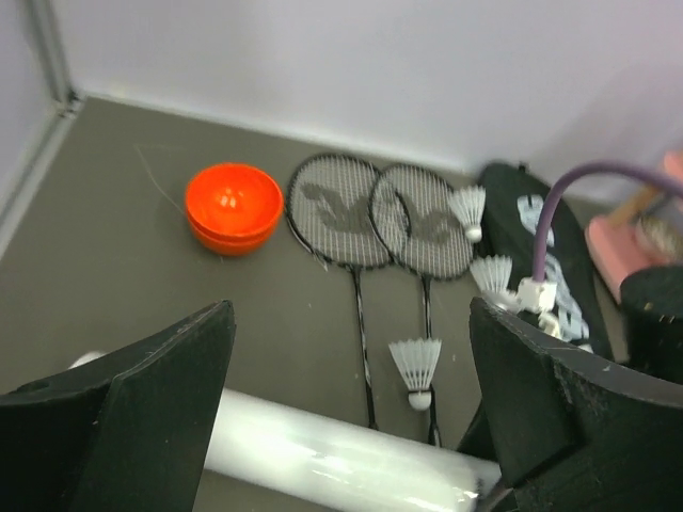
From the camera's view, does the shuttlecock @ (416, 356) add to the count of things on the gripper's left side? Answer: no
Would it be accurate to say the shuttlecock is farther from the camera than the long white tube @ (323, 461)? Answer: yes
If this photo were flipped upside down, would the long white tube appear below the shuttlecock? Answer: no
